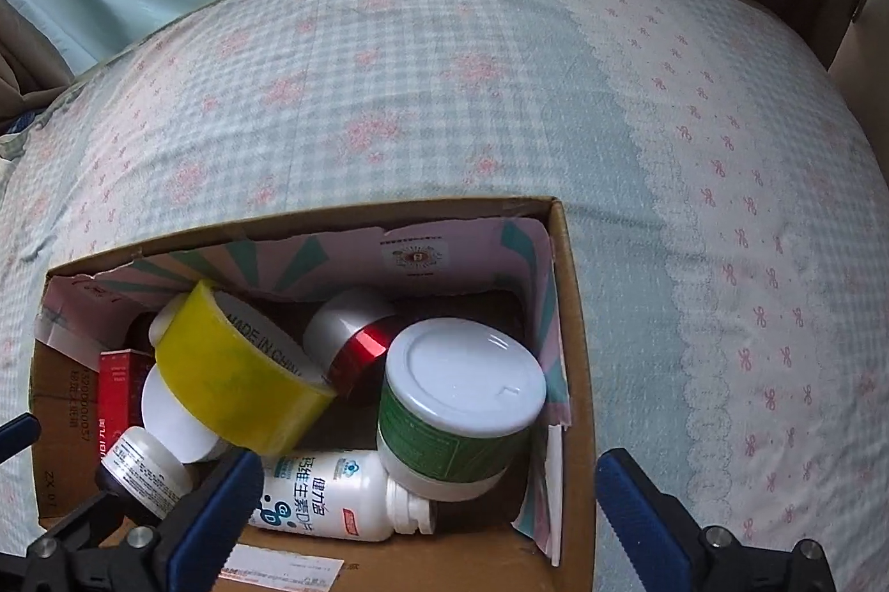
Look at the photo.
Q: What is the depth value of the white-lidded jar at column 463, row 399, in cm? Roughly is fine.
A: 15 cm
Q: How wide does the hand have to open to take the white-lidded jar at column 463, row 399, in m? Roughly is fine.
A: 0.06 m
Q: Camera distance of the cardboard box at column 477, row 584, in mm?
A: 144 mm
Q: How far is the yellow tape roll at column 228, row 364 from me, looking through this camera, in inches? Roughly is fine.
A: 6 in
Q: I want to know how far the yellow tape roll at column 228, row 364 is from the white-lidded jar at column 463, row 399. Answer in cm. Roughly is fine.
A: 10 cm
